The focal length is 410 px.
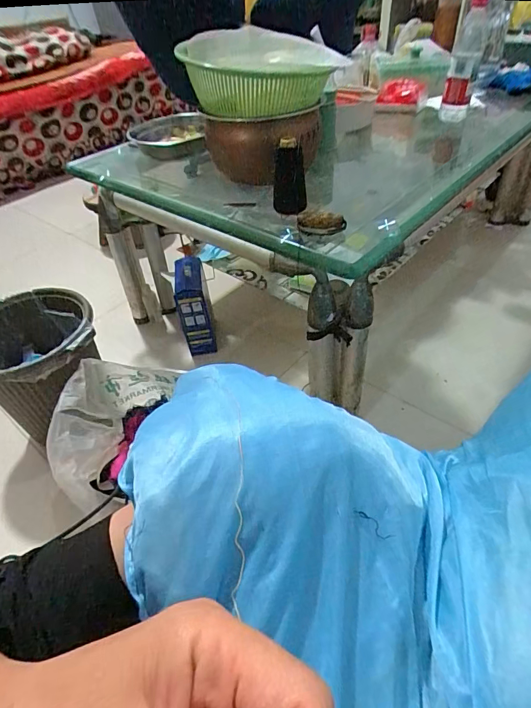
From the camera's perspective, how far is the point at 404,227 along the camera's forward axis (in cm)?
62.2

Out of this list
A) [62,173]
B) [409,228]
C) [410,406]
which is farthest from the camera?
[62,173]

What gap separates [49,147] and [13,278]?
917 millimetres

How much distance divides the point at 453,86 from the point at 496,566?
98.2 cm

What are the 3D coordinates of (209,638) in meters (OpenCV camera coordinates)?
(-0.018, 0.090, 0.130)

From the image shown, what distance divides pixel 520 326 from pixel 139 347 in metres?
1.043

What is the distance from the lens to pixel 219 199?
0.738 metres

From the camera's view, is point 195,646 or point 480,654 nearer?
point 195,646

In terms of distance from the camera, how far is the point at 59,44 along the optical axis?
206.0 cm

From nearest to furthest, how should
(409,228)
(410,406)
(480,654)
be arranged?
(480,654)
(409,228)
(410,406)

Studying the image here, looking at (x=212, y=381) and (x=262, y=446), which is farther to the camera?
(x=212, y=381)

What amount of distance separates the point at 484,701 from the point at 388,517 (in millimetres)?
122

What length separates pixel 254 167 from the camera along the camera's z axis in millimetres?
833

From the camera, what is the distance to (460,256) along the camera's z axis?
135.2cm

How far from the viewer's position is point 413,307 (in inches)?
44.62

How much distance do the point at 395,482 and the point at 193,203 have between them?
623 mm

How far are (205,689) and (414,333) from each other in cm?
105.6

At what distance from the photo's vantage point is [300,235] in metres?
0.619

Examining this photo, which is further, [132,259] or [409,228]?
[132,259]

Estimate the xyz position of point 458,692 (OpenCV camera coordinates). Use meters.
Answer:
(0.131, 0.229, 0.277)

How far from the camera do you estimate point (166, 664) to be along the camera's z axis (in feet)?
0.409

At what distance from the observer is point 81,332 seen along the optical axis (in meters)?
0.752

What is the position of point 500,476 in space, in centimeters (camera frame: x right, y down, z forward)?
(22.8, 11.9, 39.8)
